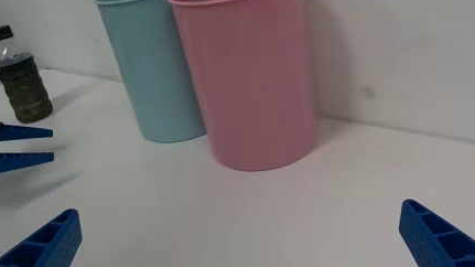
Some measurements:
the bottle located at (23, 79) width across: 7.3 cm
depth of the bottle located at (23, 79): 79.9 cm
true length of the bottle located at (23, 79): 18.4 cm
